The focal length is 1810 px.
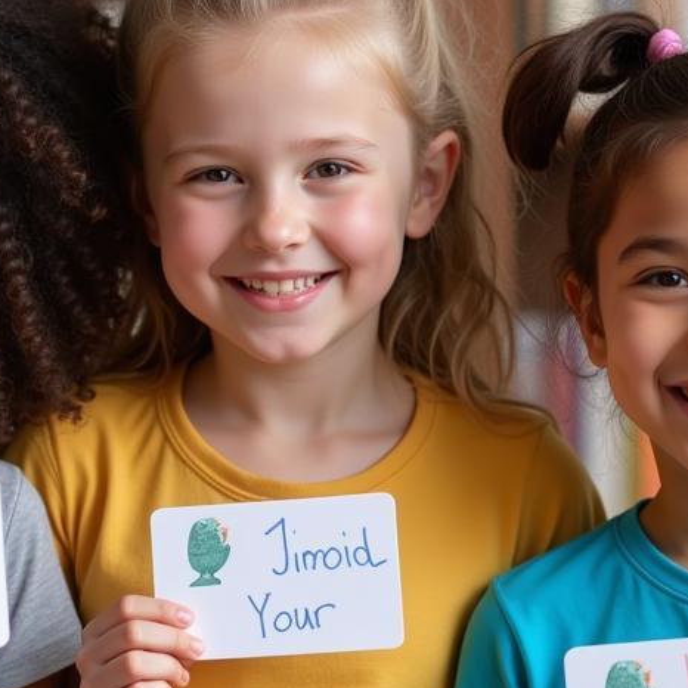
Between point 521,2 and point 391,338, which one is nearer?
point 391,338

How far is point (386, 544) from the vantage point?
1185 mm

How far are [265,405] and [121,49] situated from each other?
0.96 feet

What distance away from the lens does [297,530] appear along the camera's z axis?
1174mm

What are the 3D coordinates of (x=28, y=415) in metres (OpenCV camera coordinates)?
(-0.24, 0.05, 1.35)

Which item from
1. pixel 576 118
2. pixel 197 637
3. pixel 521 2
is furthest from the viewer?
pixel 521 2

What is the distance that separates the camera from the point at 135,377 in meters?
1.42

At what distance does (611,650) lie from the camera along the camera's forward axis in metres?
1.11

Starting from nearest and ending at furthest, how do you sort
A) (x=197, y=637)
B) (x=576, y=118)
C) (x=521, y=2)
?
(x=197, y=637) → (x=576, y=118) → (x=521, y=2)

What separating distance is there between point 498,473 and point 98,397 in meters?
0.31

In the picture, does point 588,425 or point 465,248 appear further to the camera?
point 588,425

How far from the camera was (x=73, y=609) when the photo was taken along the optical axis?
4.17 feet

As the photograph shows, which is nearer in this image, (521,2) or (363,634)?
(363,634)

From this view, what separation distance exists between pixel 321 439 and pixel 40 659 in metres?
0.26

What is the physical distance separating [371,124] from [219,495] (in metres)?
0.29

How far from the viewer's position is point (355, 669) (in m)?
1.25

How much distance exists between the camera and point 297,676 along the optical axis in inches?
49.4

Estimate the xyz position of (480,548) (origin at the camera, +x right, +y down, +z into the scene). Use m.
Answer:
(0.10, 0.15, 1.31)

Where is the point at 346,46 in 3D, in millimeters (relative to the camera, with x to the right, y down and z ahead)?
(2, -216, 1306)

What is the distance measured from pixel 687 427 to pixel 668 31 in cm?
31

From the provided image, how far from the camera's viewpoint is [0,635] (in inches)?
43.6

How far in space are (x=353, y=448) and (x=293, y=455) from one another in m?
0.05

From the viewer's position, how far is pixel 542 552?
4.38ft
